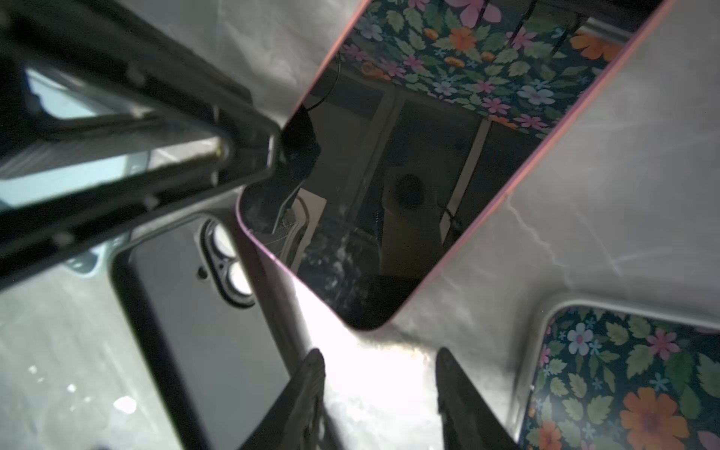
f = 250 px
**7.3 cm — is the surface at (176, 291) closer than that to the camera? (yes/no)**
no

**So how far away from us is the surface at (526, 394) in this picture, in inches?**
3.9 in

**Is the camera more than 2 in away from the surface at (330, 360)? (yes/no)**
yes

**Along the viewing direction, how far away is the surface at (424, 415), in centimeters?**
11.3 cm

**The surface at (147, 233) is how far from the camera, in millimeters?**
121 mm

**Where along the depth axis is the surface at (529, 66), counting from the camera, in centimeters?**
8.5 cm

